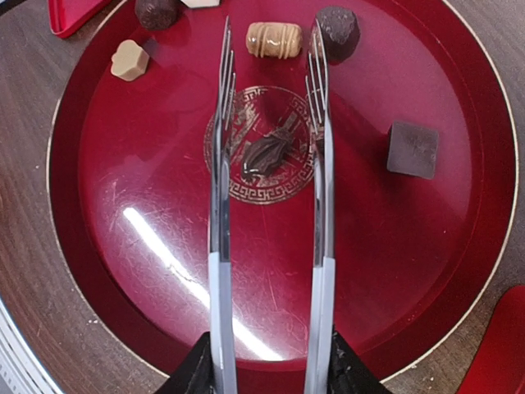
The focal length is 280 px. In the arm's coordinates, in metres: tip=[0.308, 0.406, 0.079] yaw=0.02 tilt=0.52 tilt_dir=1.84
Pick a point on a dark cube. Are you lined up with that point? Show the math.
Dark cube: at (413, 152)
Going straight down, the gripper lands at: (286, 298)
Offset right in the picture: about 0.069 m
Offset up in the picture: about 0.078 m
Picture right, in the arm's axes = (cos(yaw), sin(yaw)) = (cos(0.02), sin(0.02)) = (1.000, 0.020)
Picture up, in the arm's axes = (-sin(yaw), cos(yaw)) = (-0.020, 1.000)
Move = offset right * picture right + offset up * picture up = 0.069 * (1.000, 0.020) + 0.078 * (-0.020, 1.000) = (0.067, 0.079) m
Goal = tip + move = (0.308, 0.406) + (0.067, 0.079) = (0.375, 0.485) m
Length of the move = sqrt(0.067^2 + 0.079^2) = 0.104 m
Lined up (within 0.02 m)? 0.104 >= 0.02, so no
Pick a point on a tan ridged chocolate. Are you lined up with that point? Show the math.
Tan ridged chocolate: at (268, 38)
Going straight down, the gripper lands at: (286, 298)
Offset right in the picture: about -0.003 m
Offset up in the picture: about 0.145 m
Picture right, in the arm's axes = (cos(yaw), sin(yaw)) = (cos(0.02), sin(0.02)) = (1.000, 0.020)
Picture up, in the arm's axes = (-sin(yaw), cos(yaw)) = (-0.020, 1.000)
Move = offset right * picture right + offset up * picture up = -0.003 * (1.000, 0.020) + 0.145 * (-0.020, 1.000) = (-0.006, 0.145) m
Goal = tip + move = (0.308, 0.406) + (-0.006, 0.145) = (0.302, 0.551) m
Length of the move = sqrt((-0.006)^2 + 0.145^2) = 0.145 m
Lined up (within 0.02 m)? 0.145 >= 0.02, so no
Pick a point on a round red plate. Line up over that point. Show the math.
Round red plate: at (420, 242)
Going straight down, the gripper lands at: (286, 298)
Offset right in the picture: about 0.079 m
Offset up in the picture: about 0.029 m
Picture right, in the arm's axes = (cos(yaw), sin(yaw)) = (cos(0.02), sin(0.02)) = (1.000, 0.020)
Picture up, in the arm's axes = (-sin(yaw), cos(yaw)) = (-0.020, 1.000)
Move = offset right * picture right + offset up * picture up = 0.079 * (1.000, 0.020) + 0.029 * (-0.020, 1.000) = (0.078, 0.031) m
Goal = tip + move = (0.308, 0.406) + (0.078, 0.031) = (0.386, 0.437) m
Length of the move = sqrt(0.078^2 + 0.031^2) = 0.084 m
Lined up before the move (within 0.02 m)? 0.084 >= 0.02, so no
